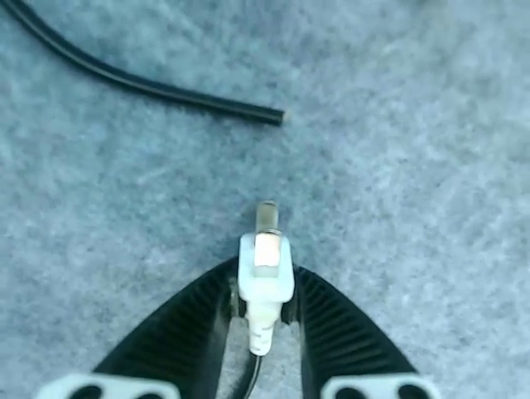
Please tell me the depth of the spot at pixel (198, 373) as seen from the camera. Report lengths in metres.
The spot at pixel (198, 373) sits about 0.08 meters away.
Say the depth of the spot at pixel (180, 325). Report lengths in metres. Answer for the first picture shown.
Roughly 0.09 meters from the viewpoint.
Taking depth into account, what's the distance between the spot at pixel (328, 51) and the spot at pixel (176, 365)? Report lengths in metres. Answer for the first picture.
0.11 meters or so.
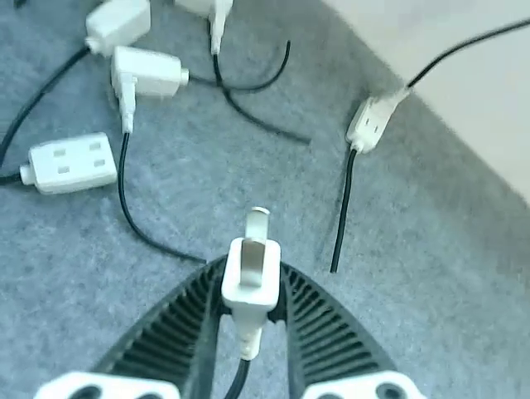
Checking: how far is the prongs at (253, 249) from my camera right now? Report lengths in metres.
Around 0.11 meters.
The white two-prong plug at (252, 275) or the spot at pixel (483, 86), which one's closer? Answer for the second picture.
The white two-prong plug at (252, 275) is the nearer one.
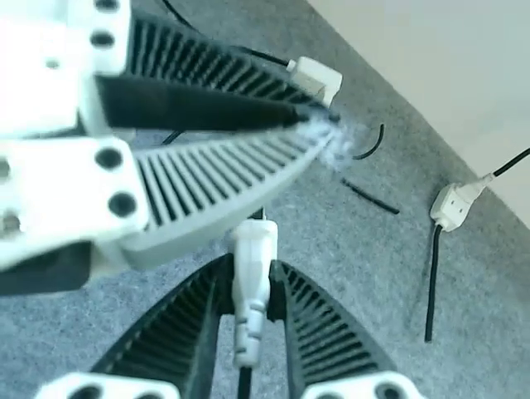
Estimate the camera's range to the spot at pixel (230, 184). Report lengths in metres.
0.09 meters or so.
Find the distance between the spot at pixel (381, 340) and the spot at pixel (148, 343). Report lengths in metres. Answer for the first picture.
I'd say 0.06 meters.
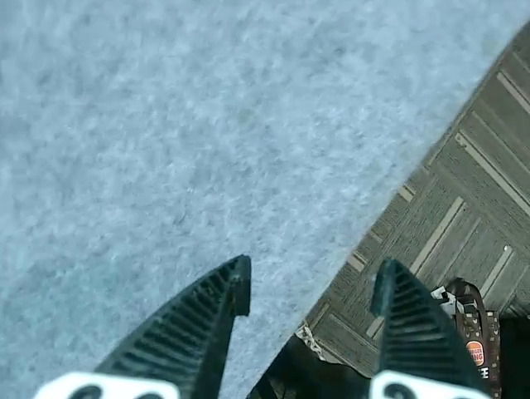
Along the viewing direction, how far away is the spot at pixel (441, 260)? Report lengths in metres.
It's 1.31 meters away.
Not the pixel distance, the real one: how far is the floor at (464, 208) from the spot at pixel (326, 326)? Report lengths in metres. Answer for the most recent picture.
Roughly 0.64 meters.
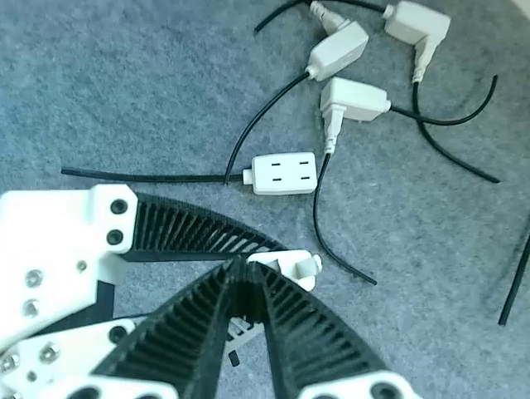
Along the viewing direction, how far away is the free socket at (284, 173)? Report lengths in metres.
About 0.28 meters.
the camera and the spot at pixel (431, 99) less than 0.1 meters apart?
no
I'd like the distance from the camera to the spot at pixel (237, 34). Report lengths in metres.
I'd estimate 0.31 meters.
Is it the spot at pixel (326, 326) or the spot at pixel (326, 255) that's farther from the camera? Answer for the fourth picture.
My answer is the spot at pixel (326, 326).
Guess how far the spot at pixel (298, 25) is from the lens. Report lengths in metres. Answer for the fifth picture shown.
About 0.33 meters from the camera.
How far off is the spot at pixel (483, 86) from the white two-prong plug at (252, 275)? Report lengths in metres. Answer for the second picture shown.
roughly 0.42 meters
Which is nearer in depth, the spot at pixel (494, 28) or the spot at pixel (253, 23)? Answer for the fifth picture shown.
That would be the spot at pixel (253, 23).
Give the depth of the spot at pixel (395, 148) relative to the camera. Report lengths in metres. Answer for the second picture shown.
That's 0.44 meters.
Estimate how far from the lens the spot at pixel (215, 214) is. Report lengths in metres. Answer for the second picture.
0.31 meters.
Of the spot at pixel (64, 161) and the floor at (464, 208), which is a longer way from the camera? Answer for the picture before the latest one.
My answer is the floor at (464, 208).
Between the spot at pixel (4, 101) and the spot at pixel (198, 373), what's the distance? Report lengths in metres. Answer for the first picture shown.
My estimate is 0.13 meters.
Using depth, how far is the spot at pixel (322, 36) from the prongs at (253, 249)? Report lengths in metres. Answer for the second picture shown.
approx 0.38 meters
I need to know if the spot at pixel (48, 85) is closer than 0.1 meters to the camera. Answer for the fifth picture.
no
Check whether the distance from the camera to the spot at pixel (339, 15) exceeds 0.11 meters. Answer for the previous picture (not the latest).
yes
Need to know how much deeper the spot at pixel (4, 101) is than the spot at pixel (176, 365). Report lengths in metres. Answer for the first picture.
0.06 meters behind.
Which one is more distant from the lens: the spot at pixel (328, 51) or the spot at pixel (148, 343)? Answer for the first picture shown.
The spot at pixel (328, 51) sits farther back.
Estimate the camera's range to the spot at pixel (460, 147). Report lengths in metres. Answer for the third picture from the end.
I'd say 0.47 meters.
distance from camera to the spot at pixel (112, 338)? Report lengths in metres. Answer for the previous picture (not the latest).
0.17 meters from the camera.
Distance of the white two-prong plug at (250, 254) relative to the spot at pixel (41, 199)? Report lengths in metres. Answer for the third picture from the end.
Around 0.06 meters.
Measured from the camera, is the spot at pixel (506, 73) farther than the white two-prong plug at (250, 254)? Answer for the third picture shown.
yes
